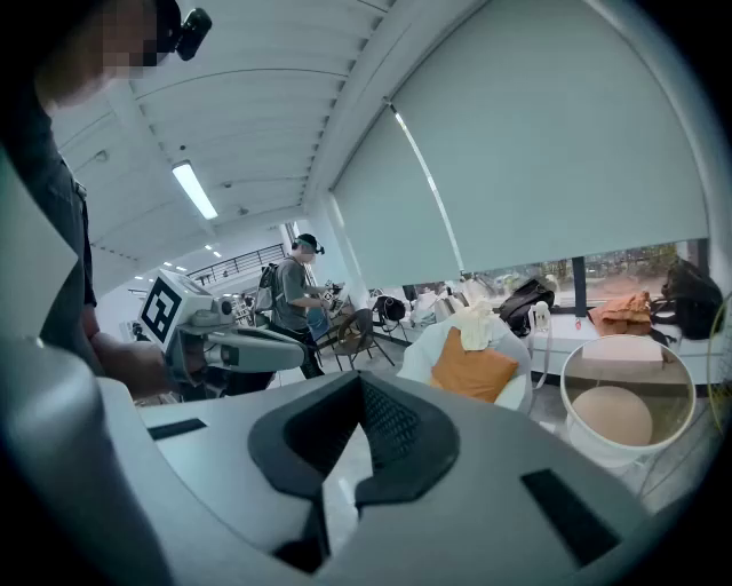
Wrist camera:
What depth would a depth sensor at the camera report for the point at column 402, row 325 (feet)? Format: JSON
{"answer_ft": 6.6}
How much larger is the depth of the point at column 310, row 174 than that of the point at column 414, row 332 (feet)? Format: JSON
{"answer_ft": 2.2}
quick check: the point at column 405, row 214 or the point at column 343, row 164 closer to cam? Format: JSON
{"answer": "point at column 405, row 214"}
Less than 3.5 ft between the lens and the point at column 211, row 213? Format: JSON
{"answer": false}
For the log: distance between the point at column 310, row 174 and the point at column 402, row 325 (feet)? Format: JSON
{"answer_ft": 9.0}
